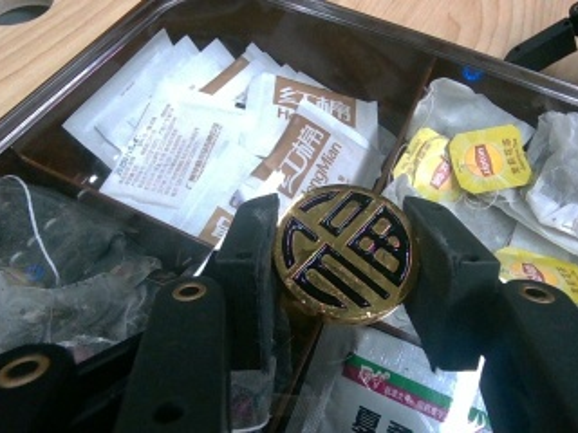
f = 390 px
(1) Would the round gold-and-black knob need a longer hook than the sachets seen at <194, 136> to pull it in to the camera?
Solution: no
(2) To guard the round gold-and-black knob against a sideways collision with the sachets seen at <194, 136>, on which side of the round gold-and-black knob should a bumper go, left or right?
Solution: left
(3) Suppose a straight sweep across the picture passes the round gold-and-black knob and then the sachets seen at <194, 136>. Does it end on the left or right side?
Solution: left
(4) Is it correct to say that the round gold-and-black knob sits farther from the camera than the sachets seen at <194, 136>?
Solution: no
